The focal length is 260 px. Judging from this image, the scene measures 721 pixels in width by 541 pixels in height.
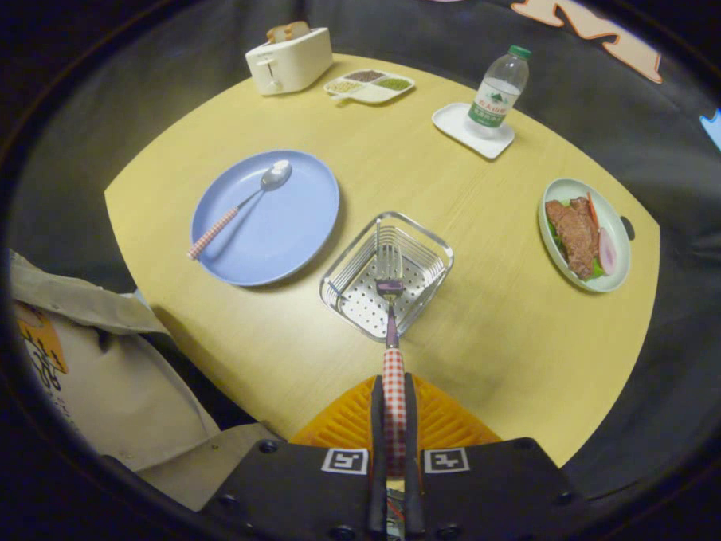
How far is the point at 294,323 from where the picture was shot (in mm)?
294

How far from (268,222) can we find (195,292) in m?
0.154

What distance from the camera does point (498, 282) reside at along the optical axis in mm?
292

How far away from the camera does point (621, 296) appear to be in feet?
0.877

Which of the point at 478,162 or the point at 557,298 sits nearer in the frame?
the point at 557,298

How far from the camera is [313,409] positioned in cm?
26.5

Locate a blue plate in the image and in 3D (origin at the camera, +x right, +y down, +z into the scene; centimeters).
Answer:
[281, 235], at (-10.0, -5.0, 31.7)

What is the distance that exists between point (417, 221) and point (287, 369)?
10.37 inches

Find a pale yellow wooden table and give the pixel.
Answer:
(504,331)

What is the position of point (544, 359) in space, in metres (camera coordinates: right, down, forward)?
(0.234, 0.134, 0.258)

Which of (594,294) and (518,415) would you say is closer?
(518,415)

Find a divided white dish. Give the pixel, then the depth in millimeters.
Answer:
[383, 96], 382 millimeters

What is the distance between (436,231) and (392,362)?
0.730 feet

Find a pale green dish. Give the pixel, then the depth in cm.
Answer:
(620, 255), 26.9 cm

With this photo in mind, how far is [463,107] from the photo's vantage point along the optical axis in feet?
1.245

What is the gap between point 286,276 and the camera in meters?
0.281

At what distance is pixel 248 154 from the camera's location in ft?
1.220

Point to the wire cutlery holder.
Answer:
(421, 255)

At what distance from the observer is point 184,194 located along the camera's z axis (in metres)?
0.363

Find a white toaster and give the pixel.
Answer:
[289,61]

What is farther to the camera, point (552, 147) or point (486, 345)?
point (552, 147)

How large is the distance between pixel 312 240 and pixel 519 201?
0.299m

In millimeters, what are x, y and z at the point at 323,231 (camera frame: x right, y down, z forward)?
(-43, -52, 299)
